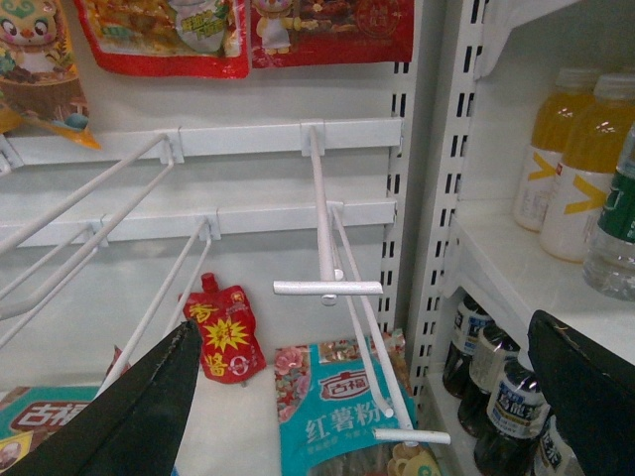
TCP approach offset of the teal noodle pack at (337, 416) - 10 inches
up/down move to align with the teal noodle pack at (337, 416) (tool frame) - down by 14 inches
